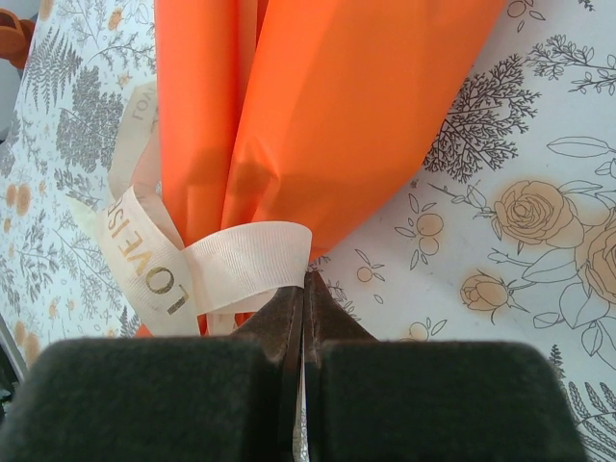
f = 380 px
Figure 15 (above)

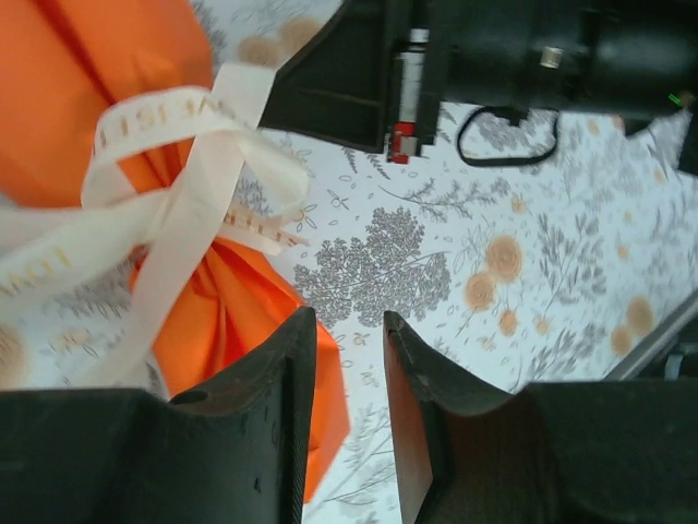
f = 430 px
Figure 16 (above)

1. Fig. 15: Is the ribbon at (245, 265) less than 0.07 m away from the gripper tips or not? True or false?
true
